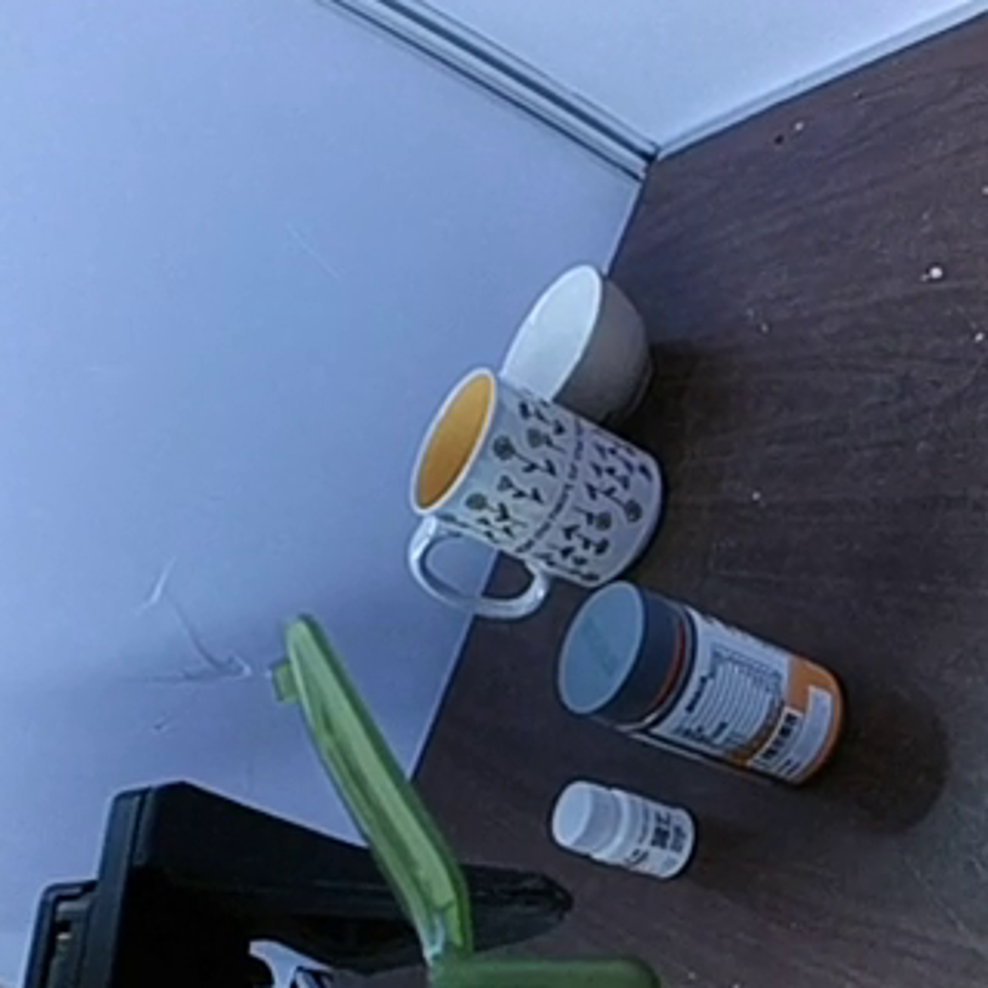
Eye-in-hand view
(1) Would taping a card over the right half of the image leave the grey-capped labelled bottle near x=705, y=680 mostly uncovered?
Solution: no
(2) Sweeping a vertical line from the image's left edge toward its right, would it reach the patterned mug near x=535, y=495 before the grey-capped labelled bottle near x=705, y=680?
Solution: yes
